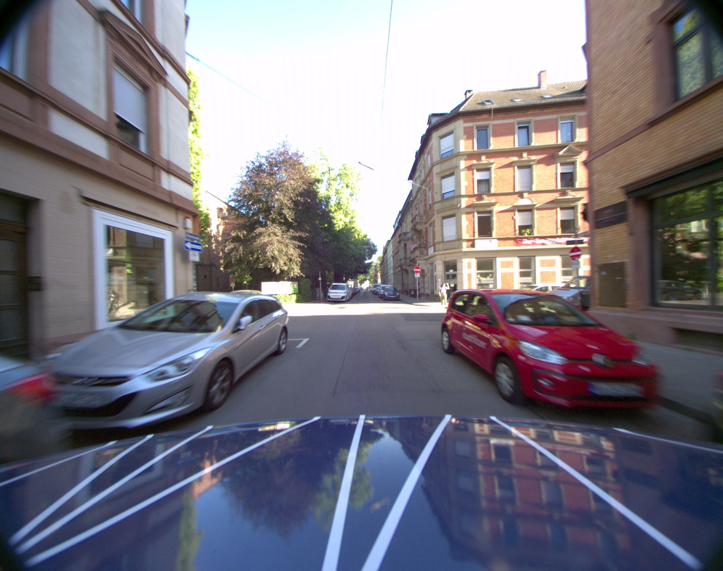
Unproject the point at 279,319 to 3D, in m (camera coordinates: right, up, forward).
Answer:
(-2.00, -0.75, 6.06)

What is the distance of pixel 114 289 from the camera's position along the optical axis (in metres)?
6.68

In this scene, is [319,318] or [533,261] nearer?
[319,318]

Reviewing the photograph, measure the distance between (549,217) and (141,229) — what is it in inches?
955

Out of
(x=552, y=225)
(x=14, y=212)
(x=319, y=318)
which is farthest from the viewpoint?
(x=552, y=225)

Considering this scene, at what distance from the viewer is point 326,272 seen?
1118 inches

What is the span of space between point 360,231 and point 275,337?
171ft

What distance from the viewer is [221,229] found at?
134ft

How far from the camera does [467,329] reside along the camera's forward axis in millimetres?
4454

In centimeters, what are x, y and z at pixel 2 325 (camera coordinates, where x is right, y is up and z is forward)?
(-616, -64, 433)

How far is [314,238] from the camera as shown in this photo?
2584 cm

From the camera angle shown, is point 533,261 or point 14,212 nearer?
point 14,212

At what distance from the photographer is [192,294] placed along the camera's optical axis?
26.1ft

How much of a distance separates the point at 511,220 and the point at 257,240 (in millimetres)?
21274

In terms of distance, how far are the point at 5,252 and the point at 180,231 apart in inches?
141

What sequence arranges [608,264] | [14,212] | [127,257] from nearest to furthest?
[14,212], [608,264], [127,257]

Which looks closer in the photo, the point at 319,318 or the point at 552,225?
the point at 319,318

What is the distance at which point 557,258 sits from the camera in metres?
19.5

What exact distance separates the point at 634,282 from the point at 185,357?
29.1ft

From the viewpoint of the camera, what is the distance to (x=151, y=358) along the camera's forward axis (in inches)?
119

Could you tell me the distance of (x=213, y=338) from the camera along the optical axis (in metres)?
3.72

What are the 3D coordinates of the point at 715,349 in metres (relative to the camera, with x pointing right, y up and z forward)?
(6.29, -1.09, 4.53)

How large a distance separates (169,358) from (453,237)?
21.0 m
